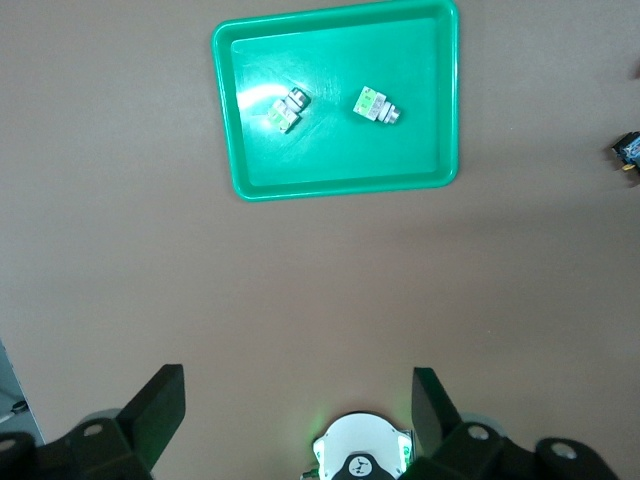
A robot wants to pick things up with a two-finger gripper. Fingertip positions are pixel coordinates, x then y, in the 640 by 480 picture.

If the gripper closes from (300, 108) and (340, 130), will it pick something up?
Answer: No

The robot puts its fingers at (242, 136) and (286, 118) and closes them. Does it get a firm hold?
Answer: No

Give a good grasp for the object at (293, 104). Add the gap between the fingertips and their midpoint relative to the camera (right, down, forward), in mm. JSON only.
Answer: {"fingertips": [[272, 96], [304, 122]], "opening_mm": 59, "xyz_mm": [-51, -199, 571]}

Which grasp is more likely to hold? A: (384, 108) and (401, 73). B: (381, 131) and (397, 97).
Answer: B

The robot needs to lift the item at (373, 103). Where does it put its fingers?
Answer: [[368, 126], [386, 89]]

